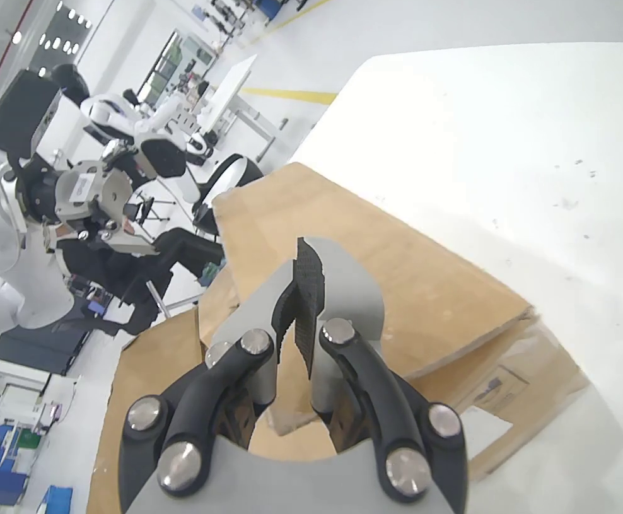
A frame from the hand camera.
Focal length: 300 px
camera to pixel column 592, row 285 distance pls
Report lengths in metres. Answer: 0.239
camera-to-pixel column 516, row 508 minus camera-to-pixel column 273, row 475 (metres)? Answer: 0.154
I'd like the distance from the camera to pixel column 24, row 0. Report lengths in metres. Answer: 5.177
For this image, determine the depth of pixel column 11, row 268. Report lengths in metres. Answer: 0.351
In this image, is pixel column 157, row 42 over 10 metres away from the camera? Answer: No
Could you estimate how far pixel column 82, row 16 is from the camera (metres)? Answer: 5.625
